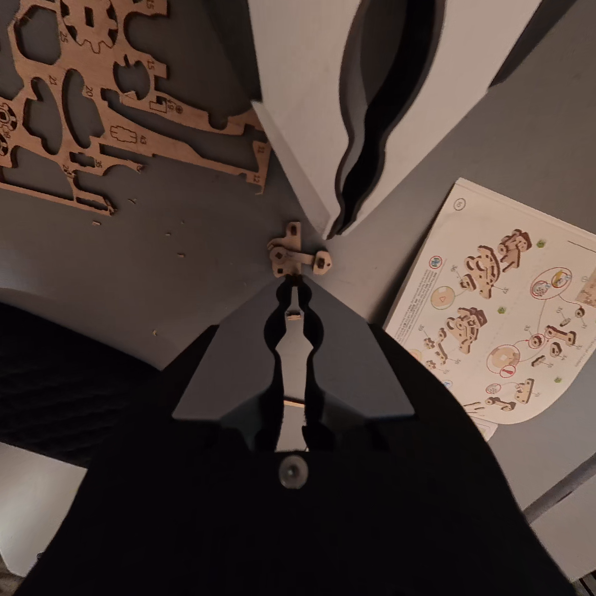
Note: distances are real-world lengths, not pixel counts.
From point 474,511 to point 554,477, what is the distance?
32.7cm

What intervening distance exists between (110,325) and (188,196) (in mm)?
112

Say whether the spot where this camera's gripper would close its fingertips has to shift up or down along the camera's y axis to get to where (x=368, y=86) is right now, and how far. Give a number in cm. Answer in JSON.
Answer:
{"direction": "up", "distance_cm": 8.7}

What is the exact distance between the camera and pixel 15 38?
0.110 m

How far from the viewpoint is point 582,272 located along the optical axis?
0.500ft

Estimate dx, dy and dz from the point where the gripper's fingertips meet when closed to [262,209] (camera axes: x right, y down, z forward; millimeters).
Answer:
(-19, -38, -10)

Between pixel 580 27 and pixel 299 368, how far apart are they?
22.7 centimetres

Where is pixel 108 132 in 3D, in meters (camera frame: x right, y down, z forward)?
(-0.094, -0.083, 0.124)

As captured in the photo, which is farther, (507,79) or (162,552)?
(507,79)

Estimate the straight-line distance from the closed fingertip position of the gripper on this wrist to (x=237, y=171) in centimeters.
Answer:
6.5

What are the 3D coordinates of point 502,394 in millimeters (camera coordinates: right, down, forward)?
(147, 69, 180)

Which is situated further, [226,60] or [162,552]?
[226,60]

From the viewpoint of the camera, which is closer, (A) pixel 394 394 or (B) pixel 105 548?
(B) pixel 105 548

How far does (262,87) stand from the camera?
56 millimetres

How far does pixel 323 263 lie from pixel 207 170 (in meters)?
0.082

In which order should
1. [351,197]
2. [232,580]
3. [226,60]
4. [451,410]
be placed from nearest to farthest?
[232,580] < [451,410] < [351,197] < [226,60]

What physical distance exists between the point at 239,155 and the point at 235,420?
12.6cm

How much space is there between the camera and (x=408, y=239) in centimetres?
15.0

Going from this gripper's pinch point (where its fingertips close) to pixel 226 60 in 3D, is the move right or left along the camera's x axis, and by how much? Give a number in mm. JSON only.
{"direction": "left", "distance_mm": 31}

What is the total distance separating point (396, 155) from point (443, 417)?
0.245 ft

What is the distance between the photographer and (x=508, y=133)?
126 millimetres

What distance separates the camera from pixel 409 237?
149mm

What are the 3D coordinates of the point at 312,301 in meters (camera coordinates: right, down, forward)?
(0.006, 0.001, 0.108)

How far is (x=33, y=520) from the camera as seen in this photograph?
0.292m

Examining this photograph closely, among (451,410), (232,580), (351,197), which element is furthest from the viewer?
(351,197)

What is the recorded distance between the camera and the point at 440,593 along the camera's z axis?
3.7 cm

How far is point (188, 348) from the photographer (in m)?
0.085
